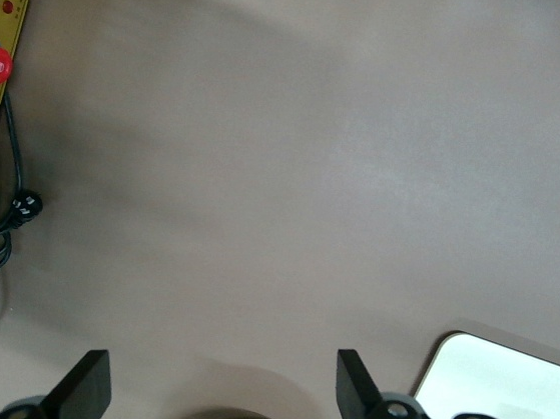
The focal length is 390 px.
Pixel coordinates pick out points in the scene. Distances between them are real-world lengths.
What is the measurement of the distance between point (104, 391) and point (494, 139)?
53.0 cm

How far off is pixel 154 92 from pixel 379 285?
1.295 ft

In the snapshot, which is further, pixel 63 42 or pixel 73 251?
pixel 73 251

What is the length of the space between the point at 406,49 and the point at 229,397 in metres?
0.536

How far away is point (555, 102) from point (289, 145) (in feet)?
1.120

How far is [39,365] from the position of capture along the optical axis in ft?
1.850

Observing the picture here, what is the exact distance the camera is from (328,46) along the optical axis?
49.1 cm

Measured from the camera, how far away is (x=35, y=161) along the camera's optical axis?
0.516 m

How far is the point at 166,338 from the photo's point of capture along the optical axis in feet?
1.807

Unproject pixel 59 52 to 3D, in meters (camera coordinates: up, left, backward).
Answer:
(0.201, 0.282, -0.490)

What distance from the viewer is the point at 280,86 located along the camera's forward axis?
499 millimetres

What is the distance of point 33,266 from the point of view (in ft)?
1.772

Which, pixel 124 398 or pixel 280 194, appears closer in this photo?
pixel 280 194

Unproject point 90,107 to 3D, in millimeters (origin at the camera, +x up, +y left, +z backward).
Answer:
(133, 247, -500)

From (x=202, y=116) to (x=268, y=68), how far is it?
104mm

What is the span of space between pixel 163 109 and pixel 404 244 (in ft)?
1.199

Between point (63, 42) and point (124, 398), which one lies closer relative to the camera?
point (63, 42)

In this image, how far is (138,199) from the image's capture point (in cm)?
51.9

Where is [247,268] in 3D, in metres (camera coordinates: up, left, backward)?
(-0.082, 0.044, -0.534)

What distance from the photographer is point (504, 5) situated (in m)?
0.485

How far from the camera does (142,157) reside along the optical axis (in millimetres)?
511
